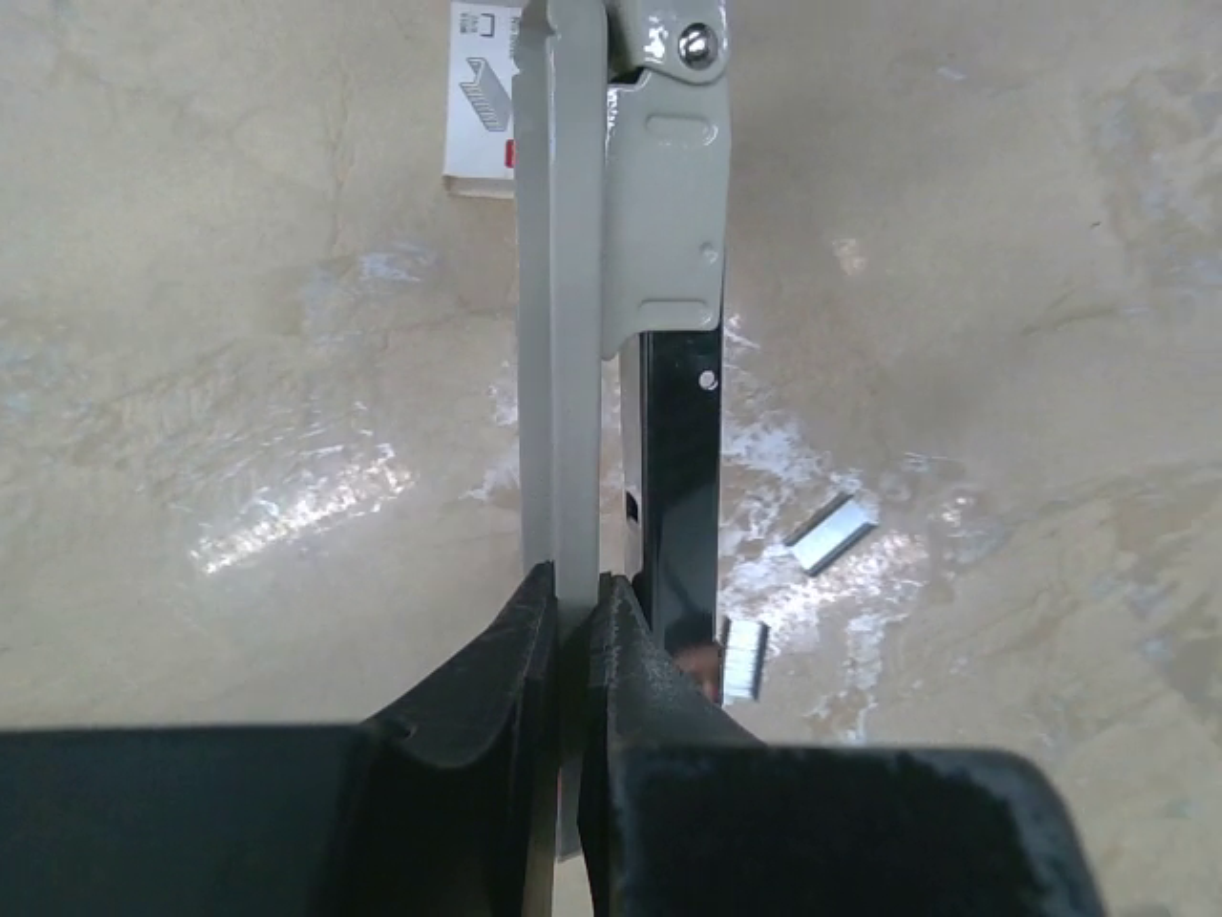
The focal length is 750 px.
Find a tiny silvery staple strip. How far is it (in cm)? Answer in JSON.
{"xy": [745, 639], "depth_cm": 23.6}
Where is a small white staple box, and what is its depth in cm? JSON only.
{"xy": [482, 29], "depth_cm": 22.0}
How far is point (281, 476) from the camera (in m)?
0.230
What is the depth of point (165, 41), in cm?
23.0
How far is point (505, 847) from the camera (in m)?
0.063
